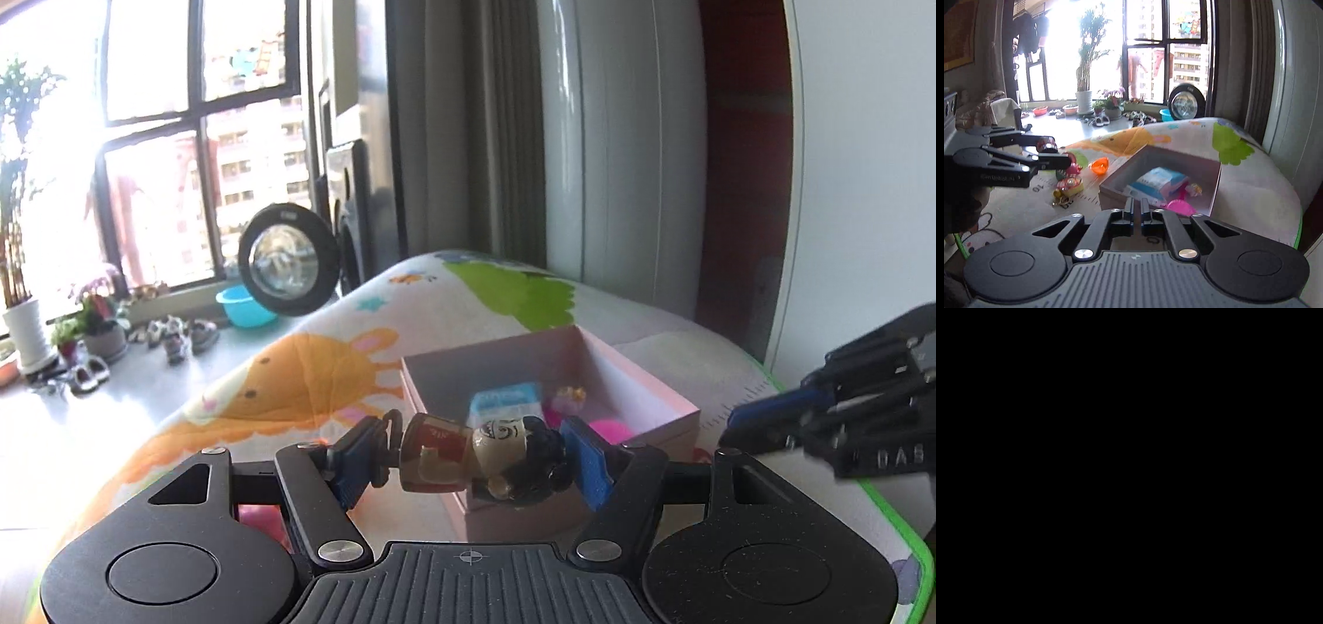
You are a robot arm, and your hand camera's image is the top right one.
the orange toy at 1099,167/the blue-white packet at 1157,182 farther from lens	The orange toy
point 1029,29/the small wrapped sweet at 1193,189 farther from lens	Point 1029,29
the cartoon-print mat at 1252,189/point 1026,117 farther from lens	Point 1026,117
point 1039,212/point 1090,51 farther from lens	Point 1090,51
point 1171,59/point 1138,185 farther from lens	Point 1171,59
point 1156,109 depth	261.6 cm
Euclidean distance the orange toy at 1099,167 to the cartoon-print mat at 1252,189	39.4 cm
